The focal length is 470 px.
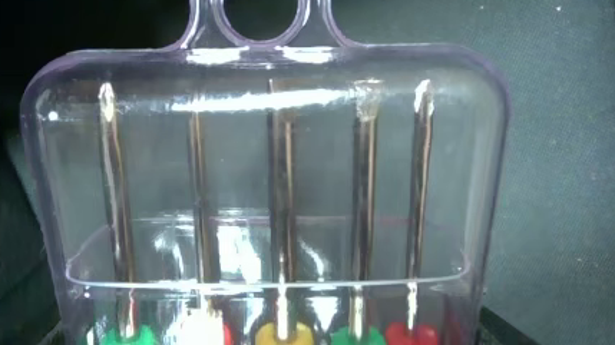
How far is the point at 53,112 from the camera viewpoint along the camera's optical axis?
0.062 metres

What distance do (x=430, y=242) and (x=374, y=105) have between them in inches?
0.95

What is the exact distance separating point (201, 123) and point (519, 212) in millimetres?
114

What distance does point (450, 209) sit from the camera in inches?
2.98

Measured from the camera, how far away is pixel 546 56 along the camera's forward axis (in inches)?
5.38

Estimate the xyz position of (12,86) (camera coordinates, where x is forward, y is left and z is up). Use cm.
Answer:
(12.4, 8.4, 2.4)

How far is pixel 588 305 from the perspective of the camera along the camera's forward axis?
0.152m

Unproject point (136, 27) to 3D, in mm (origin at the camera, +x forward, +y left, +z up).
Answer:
(124, 48, 40)

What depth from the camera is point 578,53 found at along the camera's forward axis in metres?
0.137

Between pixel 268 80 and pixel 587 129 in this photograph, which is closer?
pixel 268 80

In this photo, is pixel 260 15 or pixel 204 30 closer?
pixel 204 30

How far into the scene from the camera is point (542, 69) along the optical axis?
137 millimetres

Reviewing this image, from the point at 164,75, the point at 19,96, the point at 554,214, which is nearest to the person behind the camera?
the point at 164,75

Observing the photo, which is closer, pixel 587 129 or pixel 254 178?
pixel 254 178

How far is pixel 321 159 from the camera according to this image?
0.221ft

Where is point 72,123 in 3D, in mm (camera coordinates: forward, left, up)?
(62, 33, 7)

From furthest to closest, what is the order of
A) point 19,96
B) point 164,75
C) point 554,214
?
point 554,214
point 19,96
point 164,75

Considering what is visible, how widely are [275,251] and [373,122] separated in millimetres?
24

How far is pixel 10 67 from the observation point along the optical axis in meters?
0.123

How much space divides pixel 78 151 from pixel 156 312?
0.027 metres

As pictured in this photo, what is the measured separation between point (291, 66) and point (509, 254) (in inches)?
4.25

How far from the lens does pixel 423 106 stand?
0.226ft

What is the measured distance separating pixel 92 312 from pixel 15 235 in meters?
0.078
